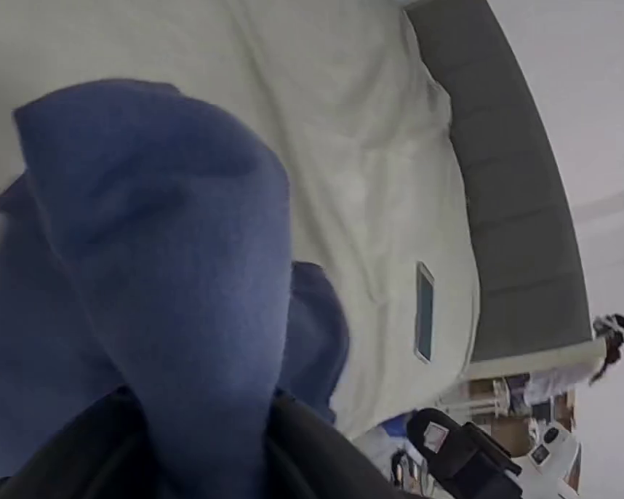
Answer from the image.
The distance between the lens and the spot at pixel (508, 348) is 92.5cm.
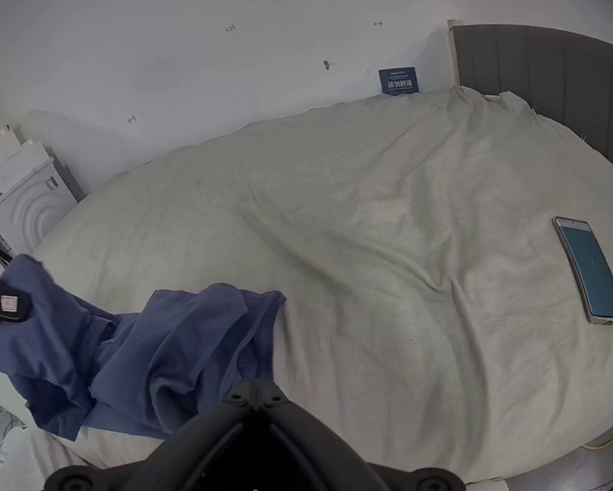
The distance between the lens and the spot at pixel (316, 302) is 26.0cm.
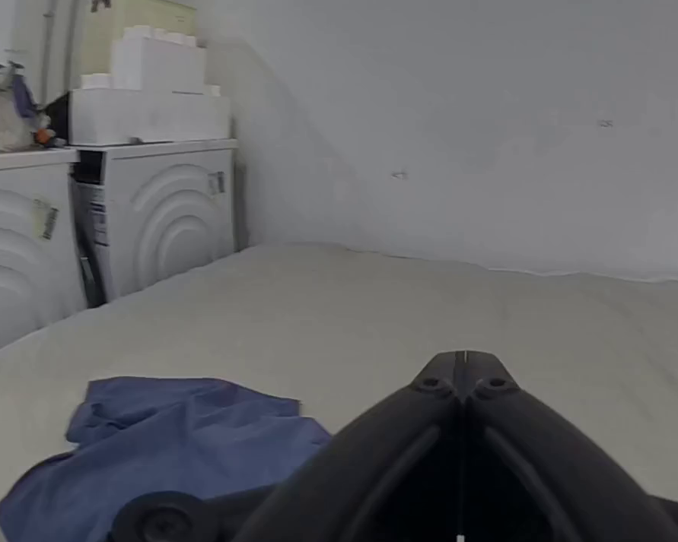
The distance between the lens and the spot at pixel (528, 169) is 117.0cm.
